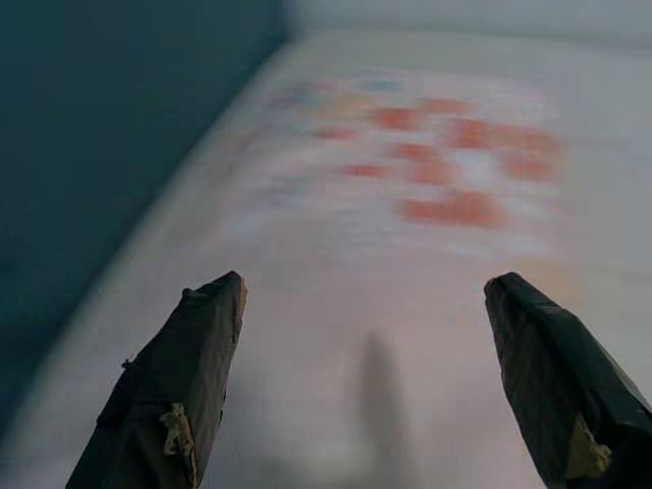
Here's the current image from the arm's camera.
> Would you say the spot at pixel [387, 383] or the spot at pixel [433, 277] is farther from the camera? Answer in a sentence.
Of the pair the spot at pixel [387, 383] and the spot at pixel [433, 277], the one farther out is the spot at pixel [433, 277].
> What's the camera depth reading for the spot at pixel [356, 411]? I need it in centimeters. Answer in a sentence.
The spot at pixel [356, 411] has a depth from the camera of 19.2 cm.
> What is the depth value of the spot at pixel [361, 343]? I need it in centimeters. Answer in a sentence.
Along the camera's viewing axis, the spot at pixel [361, 343] is 21.4 cm out.
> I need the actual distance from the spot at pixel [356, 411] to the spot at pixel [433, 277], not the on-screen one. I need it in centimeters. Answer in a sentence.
Measured point to point, the spot at pixel [356, 411] and the spot at pixel [433, 277] are 8.9 cm apart.
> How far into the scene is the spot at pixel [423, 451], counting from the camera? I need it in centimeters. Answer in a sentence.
The spot at pixel [423, 451] appears at a camera distance of 17.7 cm.
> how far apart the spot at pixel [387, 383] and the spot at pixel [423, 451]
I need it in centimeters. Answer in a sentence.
From the spot at pixel [387, 383] to the spot at pixel [423, 451] it is 3.3 cm.
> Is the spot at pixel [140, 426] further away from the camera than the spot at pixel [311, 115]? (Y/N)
N
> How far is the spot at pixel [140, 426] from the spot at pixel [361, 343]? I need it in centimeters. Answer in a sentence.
In the real scene, the spot at pixel [140, 426] and the spot at pixel [361, 343] are separated by 16.1 cm, point to point.
